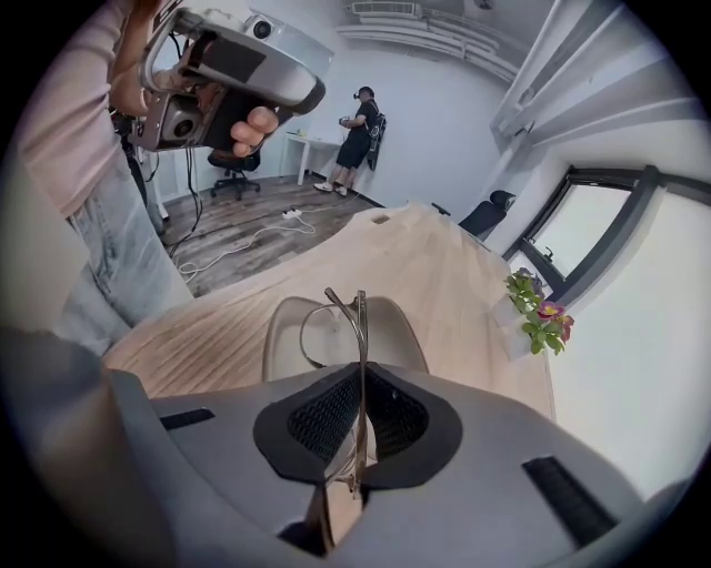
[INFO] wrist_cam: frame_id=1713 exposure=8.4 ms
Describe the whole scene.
A gripper reaches over a light wooden table in a white-walled room, with a pale tray and a pair of glasses in front of it. Flowers stand by the window on the right, and someone on the left holds up a grey device with a camera. Another person in dark clothes stands near the far wall, with office chairs and cables on the wood-look floor.
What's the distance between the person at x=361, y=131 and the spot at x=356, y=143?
0.21 meters
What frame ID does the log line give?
The log line gives frame ID 1713.
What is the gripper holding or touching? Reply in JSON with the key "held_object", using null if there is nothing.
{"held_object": "glasses"}
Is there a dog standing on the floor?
No, there is no dog on the floor.
